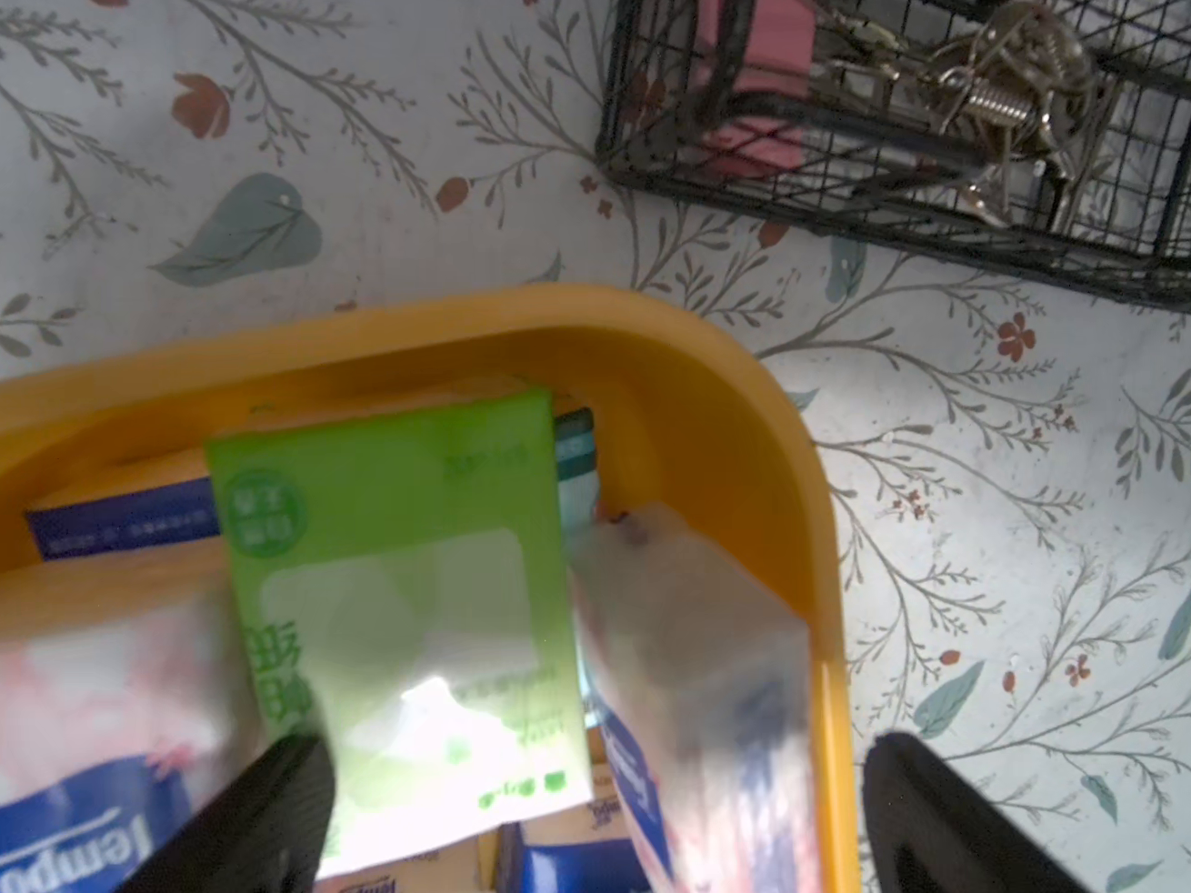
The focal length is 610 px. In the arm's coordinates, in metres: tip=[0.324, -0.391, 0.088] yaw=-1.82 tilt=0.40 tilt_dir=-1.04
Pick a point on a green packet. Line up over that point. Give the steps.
Green packet: pixel (395, 594)
Where the gripper would land: (576, 740)
Gap right in the image ≈ -0.028 m
Gap up in the image ≈ 0.027 m
Image right, in the arm's axes = (cos(yaw), sin(yaw)) = (cos(-1.82), sin(-1.82)) = (-0.247, -0.969)
Image up, in the arm's axes = (-sin(yaw), cos(yaw)) = (0.969, -0.247)
Move = gap right · image right + gap up · image up = -0.028 · (-0.247, -0.969) + 0.027 · (0.969, -0.247) = (0.033, 0.020) m
Goal = tip + move = (0.324, -0.391) + (0.033, 0.020) = (0.357, -0.371) m
Length of the move = √(0.033² + 0.020²) = 0.039 m
Lined up before moving (within 0.02 m)? 0.039 ≥ 0.02, so no
